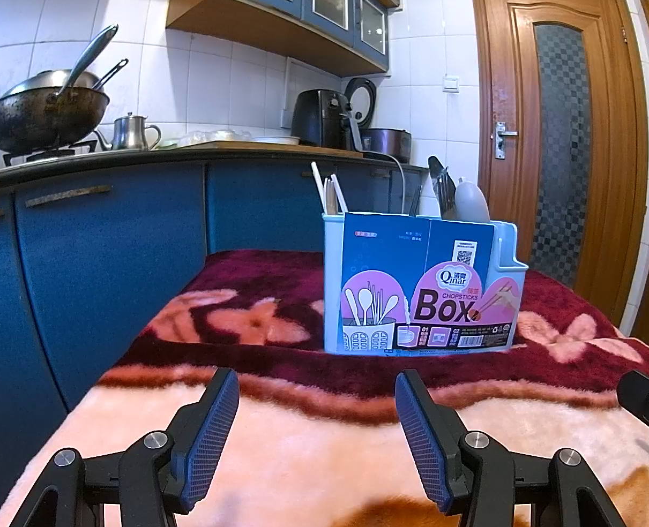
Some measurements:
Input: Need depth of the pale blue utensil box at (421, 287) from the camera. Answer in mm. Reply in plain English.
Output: Estimated at 252mm.
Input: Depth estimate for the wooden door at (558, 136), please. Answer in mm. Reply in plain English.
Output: About 1152mm from the camera.
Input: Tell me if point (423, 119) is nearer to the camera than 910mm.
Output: no
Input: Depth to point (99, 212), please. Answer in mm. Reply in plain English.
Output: Close to 456mm.
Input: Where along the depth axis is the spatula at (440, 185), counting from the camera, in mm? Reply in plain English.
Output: Estimated at 283mm.
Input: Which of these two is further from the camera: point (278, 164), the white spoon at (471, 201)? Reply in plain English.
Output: It's point (278, 164).
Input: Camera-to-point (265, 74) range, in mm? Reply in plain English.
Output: 1289mm, roughly.
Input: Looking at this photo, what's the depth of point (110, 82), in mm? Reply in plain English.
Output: The camera is 780mm from point (110, 82).
